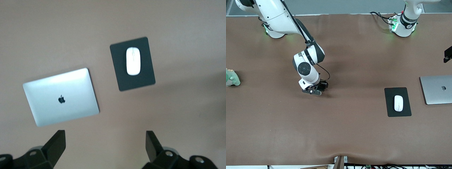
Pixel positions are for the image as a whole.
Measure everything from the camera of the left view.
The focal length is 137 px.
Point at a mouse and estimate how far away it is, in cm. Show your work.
Position in the image: (133, 61)
Opposite edges: (133, 47), (133, 75)
Apparent size = 75 - 47 = 28 px
Actual size ≈ 11.7 cm
Distance from the camera = focal length * actual size / apparent size = 137 * 11.7 / 28 = 57.2 cm
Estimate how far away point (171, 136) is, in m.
0.643
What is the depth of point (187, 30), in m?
0.569
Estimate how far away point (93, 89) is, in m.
0.609
